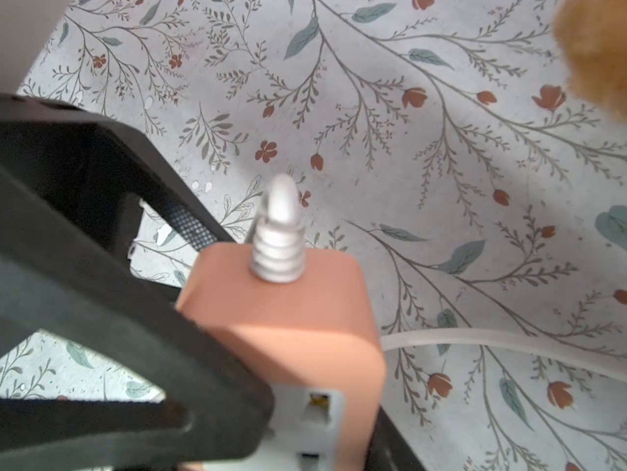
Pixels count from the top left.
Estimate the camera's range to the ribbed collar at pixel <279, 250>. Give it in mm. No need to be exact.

~72 mm

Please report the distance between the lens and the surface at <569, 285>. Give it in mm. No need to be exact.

~194 mm

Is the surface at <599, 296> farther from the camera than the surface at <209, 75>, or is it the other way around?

the surface at <209, 75>

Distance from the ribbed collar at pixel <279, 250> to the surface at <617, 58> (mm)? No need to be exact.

~115 mm

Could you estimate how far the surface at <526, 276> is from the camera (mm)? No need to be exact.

~198 mm

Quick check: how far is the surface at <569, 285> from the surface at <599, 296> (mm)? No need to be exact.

~13 mm

